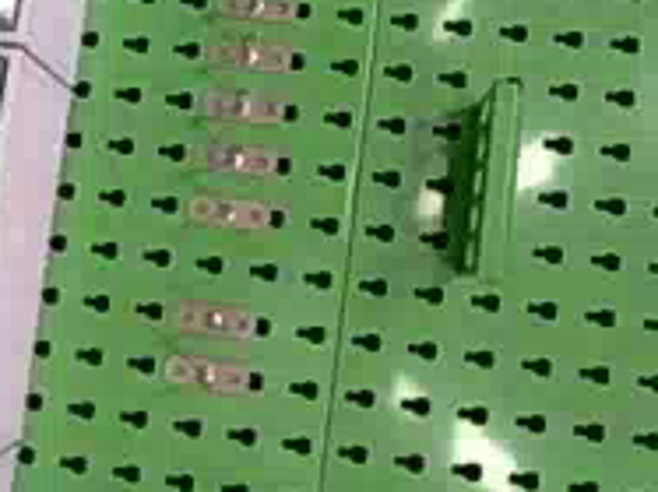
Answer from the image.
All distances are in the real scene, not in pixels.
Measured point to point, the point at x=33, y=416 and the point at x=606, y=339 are 51.7 cm apart.
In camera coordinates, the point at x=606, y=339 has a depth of 71.9 cm.
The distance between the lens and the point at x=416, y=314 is 70.8 cm.
